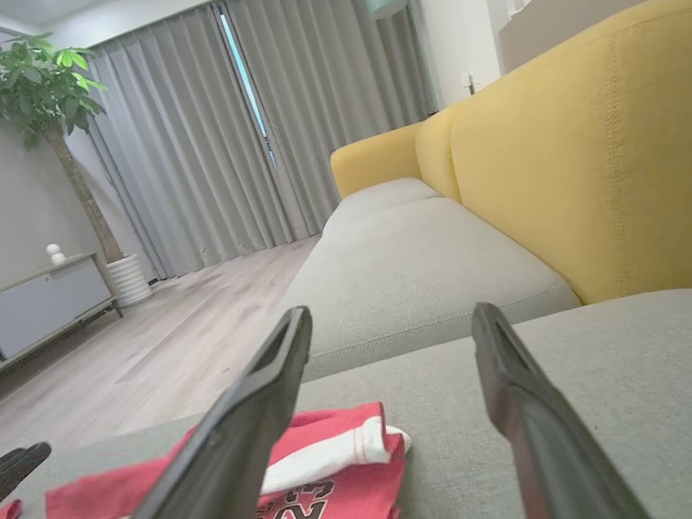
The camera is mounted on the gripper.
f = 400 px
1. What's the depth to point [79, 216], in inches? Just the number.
129.2
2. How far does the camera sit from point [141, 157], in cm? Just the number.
374.1
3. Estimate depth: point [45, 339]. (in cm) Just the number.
231.6
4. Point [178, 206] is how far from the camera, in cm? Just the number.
382.9
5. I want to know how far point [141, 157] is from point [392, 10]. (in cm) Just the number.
242.8
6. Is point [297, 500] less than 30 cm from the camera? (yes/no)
yes
